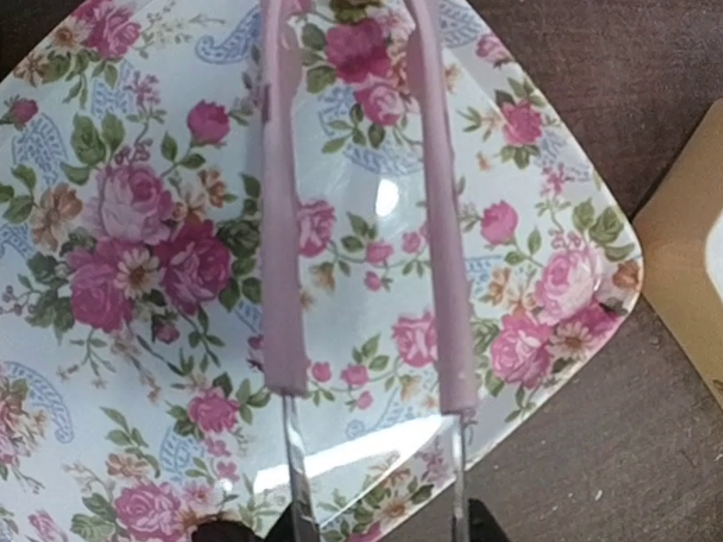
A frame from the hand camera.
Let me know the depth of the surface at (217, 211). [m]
Approx. 0.151m.
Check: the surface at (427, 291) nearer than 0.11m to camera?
No.
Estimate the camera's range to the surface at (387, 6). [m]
Approx. 0.153m.
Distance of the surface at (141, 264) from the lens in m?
Approx. 0.149m.
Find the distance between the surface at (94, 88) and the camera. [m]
Approx. 0.144m.
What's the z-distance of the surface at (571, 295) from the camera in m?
Approx. 0.167m.
